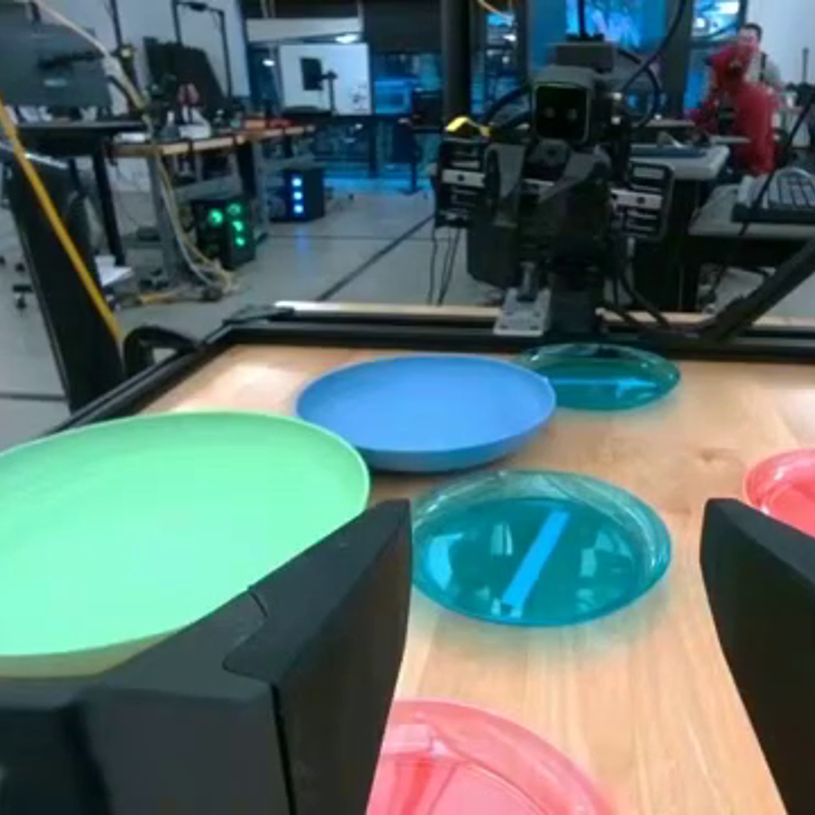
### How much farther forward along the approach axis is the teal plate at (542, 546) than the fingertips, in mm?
280

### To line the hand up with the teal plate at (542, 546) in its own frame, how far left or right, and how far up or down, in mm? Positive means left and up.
(-19, -163)

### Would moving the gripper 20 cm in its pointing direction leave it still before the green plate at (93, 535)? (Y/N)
Y

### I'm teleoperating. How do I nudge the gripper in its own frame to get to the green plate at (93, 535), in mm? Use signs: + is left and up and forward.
(+251, -163, +292)

